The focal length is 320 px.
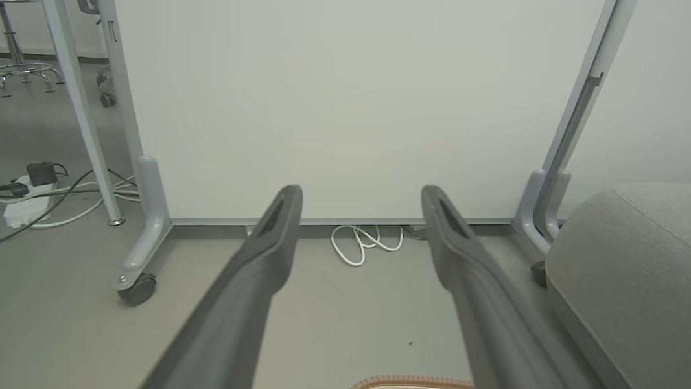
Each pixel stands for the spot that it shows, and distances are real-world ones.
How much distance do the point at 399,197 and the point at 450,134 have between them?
20.3cm

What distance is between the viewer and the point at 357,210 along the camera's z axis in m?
0.819

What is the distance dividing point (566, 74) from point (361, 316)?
0.709 meters

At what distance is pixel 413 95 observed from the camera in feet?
2.188

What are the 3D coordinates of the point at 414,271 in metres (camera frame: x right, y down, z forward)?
(0.174, 0.193, 0.793)

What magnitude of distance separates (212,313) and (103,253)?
3.004 feet

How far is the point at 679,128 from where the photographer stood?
74.2 cm

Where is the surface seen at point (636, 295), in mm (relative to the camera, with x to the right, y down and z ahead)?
(434, 153, 434)

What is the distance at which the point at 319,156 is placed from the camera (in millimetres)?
731

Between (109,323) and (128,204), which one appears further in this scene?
(128,204)

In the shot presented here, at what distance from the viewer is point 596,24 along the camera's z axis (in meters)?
0.604

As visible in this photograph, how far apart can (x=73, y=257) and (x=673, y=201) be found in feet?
3.992

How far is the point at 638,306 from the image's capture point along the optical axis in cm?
43.0

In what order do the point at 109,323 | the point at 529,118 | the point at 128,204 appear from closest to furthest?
the point at 109,323, the point at 529,118, the point at 128,204

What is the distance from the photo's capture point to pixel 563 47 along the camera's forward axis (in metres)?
0.628

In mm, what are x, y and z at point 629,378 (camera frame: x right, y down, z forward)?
(424, 279, 438)

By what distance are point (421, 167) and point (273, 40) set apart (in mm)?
432

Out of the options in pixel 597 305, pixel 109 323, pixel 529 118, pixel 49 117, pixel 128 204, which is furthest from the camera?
pixel 49 117

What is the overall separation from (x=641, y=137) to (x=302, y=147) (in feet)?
2.913

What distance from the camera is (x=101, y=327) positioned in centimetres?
62.9

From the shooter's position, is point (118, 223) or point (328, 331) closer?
point (328, 331)

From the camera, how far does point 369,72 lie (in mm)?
636

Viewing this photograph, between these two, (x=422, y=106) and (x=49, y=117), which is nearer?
(x=422, y=106)
